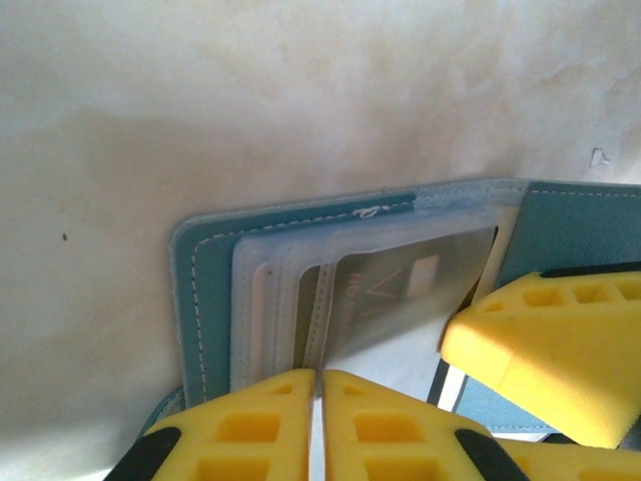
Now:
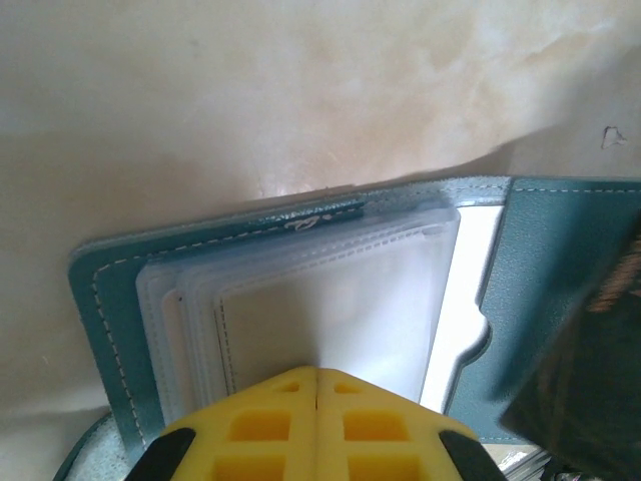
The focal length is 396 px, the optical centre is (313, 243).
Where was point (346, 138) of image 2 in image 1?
[393, 142]
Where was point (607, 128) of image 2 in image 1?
[595, 149]
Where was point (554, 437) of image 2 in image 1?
moved
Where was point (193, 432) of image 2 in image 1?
on the gripper
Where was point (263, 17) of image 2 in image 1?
[342, 30]
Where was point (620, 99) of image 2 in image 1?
[607, 124]
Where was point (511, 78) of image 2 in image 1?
[525, 99]
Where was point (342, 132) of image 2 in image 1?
[390, 136]
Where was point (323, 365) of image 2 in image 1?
moved
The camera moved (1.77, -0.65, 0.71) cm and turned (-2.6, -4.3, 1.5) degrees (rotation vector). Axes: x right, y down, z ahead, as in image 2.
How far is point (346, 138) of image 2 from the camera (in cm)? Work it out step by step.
Match in image 1: (393, 142)
Lens distortion: small
With the camera's turn undone = (393, 142) rotated by (2.6, 4.3, -1.5) degrees = (423, 118)
Parallax in x = 423 - 346 = 77 px
Pixels from centre = 423 - 313 = 110 px
Depth = (focal length * move right - pixels from centre * move ahead) / parallax = (396 * 1.77 - 110 * 0.71) / 77 = (700.92 - 78.1) / 77 = 622.82 / 77 = 8.1 cm
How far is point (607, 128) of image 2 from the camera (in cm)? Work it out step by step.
Match in image 1: (595, 149)
Lens distortion: small
With the camera's turn undone = (595, 149) rotated by (2.6, 4.3, -1.5) degrees = (643, 115)
Parallax in x = 643 - 607 = 36 px
Pixels from centre = 643 - 313 = 330 px
Depth = (focal length * move right - pixels from centre * move ahead) / parallax = (396 * 1.77 - 330 * 0.71) / 36 = (700.92 - 234.3) / 36 = 466.62 / 36 = 13.0 cm
